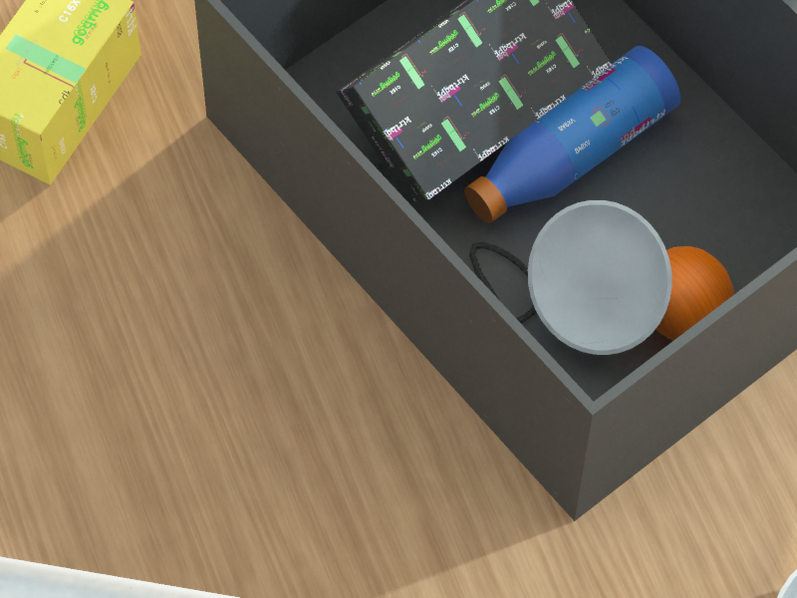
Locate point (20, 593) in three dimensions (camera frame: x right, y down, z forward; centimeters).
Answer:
(-18.1, 14.1, 133.9)

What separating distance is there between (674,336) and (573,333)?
0.224 ft

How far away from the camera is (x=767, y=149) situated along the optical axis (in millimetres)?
1978

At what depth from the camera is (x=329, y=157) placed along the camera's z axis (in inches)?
71.66

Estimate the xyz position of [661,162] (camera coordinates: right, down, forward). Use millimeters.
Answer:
(185, -96, 1972)

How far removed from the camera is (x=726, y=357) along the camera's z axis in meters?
1.807

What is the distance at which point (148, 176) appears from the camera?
196.7 centimetres

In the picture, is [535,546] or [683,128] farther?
[683,128]

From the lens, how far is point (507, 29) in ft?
6.316

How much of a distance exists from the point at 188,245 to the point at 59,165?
11.0 centimetres

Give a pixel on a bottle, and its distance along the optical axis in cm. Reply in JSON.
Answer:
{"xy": [577, 134], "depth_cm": 192.5}

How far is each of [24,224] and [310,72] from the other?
23.3cm

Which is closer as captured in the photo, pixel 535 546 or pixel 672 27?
pixel 535 546

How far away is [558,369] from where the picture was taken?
67.47 inches

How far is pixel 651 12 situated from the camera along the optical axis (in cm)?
200.7

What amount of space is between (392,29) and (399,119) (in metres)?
0.141

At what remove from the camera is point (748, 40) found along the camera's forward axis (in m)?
1.909
